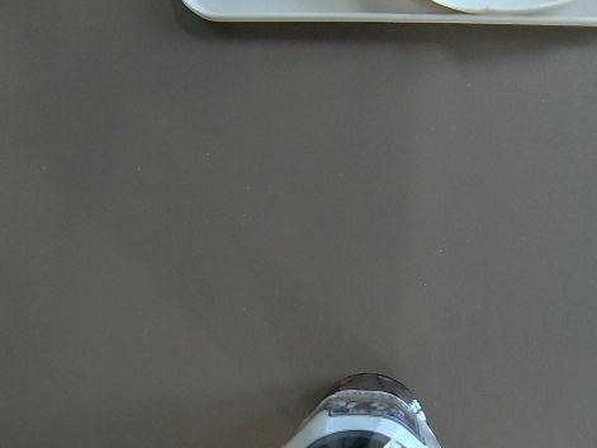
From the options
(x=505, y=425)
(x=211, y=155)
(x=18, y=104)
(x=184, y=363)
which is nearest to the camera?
(x=505, y=425)

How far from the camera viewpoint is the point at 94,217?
390 mm

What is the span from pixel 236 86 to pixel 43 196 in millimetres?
152

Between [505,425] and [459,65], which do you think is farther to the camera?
[459,65]

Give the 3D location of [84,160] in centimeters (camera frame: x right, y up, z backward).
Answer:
(-14.7, 4.3, -39.9)

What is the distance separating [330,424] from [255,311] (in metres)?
0.175

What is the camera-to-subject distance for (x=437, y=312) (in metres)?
0.350

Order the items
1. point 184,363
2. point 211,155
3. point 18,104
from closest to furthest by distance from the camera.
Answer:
1. point 184,363
2. point 211,155
3. point 18,104

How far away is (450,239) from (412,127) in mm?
74

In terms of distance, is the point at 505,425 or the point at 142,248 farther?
the point at 142,248

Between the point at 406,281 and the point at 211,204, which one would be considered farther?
the point at 211,204

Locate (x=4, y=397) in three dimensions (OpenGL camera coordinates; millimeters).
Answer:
(-194, -114, -374)

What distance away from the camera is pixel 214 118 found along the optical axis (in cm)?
39.2

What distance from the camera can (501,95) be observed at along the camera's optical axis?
370 millimetres

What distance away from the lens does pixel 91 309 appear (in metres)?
0.378

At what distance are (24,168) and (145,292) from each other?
0.417 feet

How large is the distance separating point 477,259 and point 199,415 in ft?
0.635

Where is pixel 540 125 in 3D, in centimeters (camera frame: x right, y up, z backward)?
(14.6, 5.9, -36.4)

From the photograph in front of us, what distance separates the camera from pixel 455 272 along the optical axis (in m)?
0.353

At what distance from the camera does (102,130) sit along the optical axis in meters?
0.402

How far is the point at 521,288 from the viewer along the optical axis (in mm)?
347

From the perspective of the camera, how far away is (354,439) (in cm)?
18.5

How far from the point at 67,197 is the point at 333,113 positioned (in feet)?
0.617
